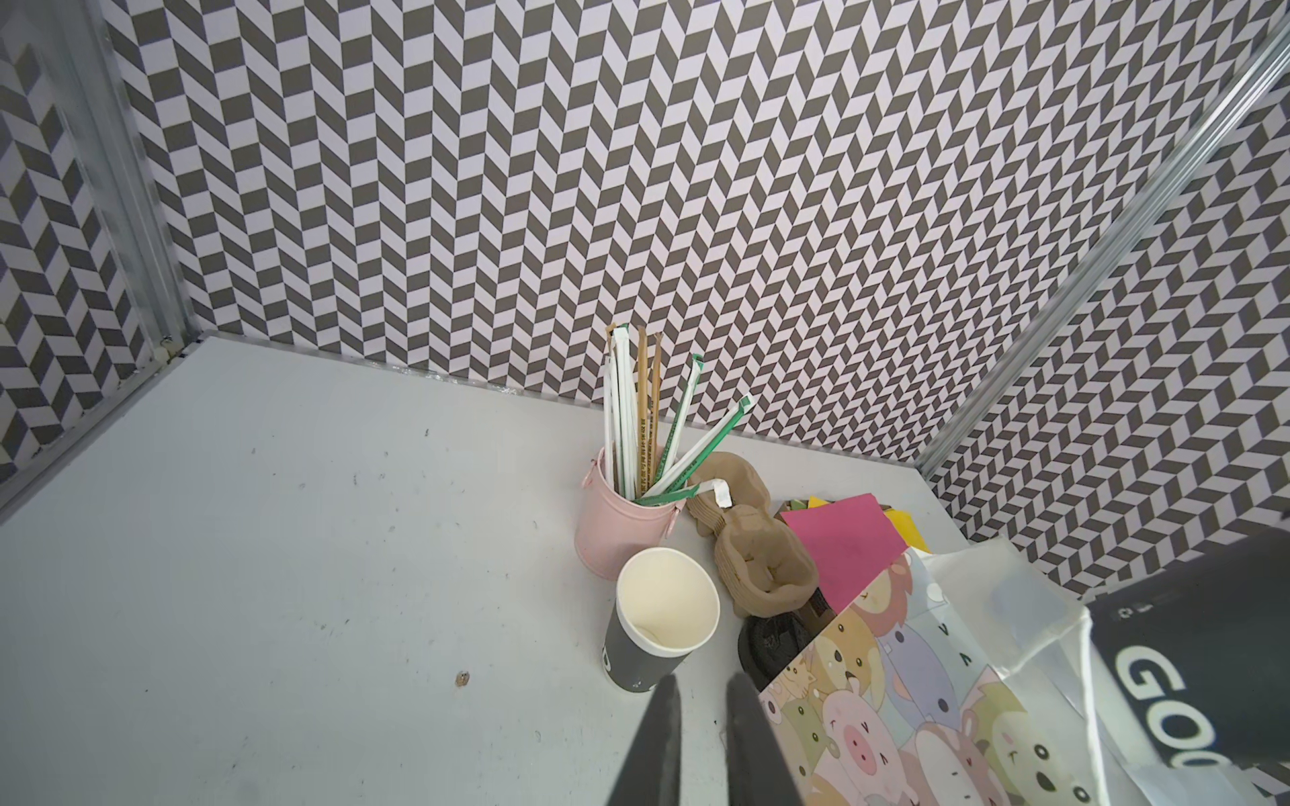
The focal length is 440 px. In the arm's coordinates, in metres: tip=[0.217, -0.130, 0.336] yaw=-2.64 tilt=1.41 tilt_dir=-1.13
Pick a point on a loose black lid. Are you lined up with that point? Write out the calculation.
Loose black lid: at (770, 646)
Going straight down, the gripper lands: below the image
Error right in the image ≈ 0.208 m
Error up in the image ≈ 0.219 m
Image right, in the arm's axes = (cos(yaw), sin(yaw)) = (cos(-2.64), sin(-2.64)) = (-0.877, -0.481)
Image up, in the arm's axes = (-sin(yaw), cos(yaw)) = (0.481, -0.877)
Move = error right * image right + error up * image up = 0.208 * (-0.877, -0.481) + 0.219 * (0.481, -0.877) = (-0.077, -0.292) m
Target = tip + move = (0.217, -0.130) + (-0.077, -0.292) = (0.140, -0.422) m
Distance to move = sqrt((-0.077)^2 + (-0.292)^2) = 0.302 m
Lined up (within 0.02 m)? 0.302 >= 0.02, so no
